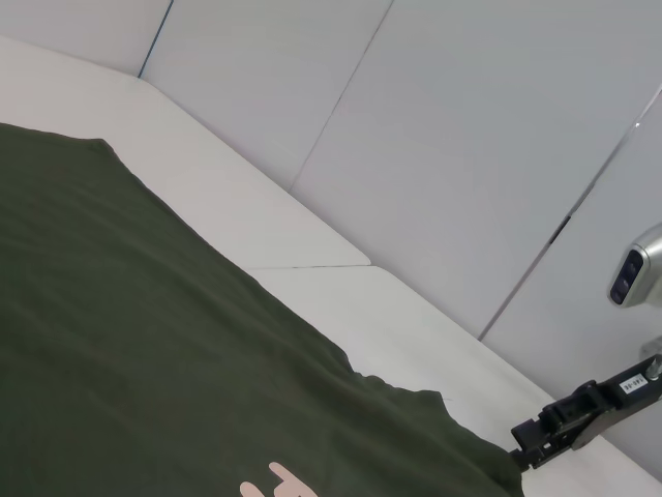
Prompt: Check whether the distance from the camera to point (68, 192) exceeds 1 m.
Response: No

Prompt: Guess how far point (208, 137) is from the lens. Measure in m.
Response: 1.037

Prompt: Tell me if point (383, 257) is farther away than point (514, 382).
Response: Yes

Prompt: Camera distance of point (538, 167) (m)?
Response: 0.811

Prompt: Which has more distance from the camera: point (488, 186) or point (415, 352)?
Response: point (488, 186)

